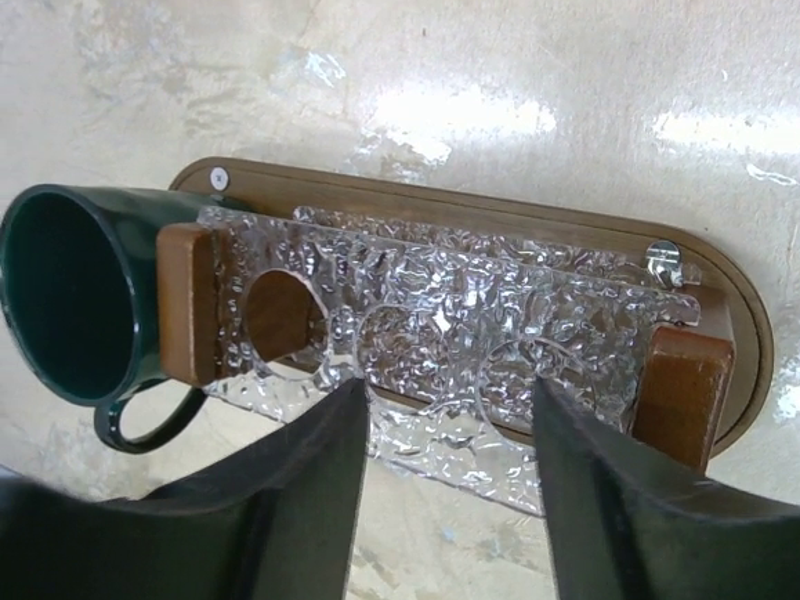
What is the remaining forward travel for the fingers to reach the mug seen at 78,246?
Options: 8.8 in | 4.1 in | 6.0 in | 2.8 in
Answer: 4.1 in
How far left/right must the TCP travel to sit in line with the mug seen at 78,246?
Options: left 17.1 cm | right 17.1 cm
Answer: left 17.1 cm
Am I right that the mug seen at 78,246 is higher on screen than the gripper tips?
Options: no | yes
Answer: yes
